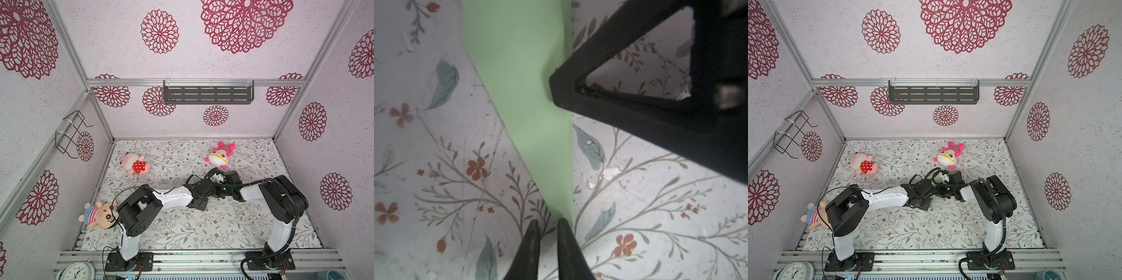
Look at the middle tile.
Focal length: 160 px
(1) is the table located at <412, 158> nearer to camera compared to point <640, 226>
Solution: yep
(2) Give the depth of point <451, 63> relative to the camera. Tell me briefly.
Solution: The depth of point <451, 63> is 8 cm.
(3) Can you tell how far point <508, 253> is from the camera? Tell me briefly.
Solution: From where the picture was taken, point <508, 253> is about 10 cm away.
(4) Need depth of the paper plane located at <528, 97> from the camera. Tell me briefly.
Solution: The depth of the paper plane located at <528, 97> is 9 cm.
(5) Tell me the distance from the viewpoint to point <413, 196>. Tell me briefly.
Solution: The estimated depth of point <413, 196> from the camera is 9 cm.
